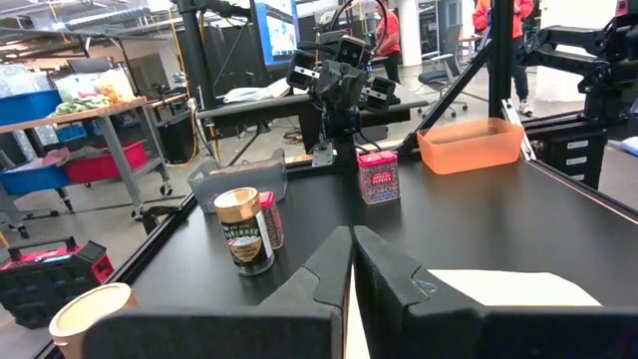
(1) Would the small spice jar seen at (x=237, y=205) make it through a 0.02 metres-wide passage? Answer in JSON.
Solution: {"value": false}
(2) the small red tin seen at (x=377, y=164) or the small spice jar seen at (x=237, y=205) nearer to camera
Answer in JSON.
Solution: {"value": "small spice jar"}
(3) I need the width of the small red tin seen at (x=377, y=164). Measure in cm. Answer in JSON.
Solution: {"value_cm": 7}
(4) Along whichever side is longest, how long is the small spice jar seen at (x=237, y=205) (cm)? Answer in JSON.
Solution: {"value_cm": 12}
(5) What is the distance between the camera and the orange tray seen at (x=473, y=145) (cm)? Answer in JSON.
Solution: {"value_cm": 63}
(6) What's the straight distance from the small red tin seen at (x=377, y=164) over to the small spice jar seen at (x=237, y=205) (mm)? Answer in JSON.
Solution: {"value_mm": 260}
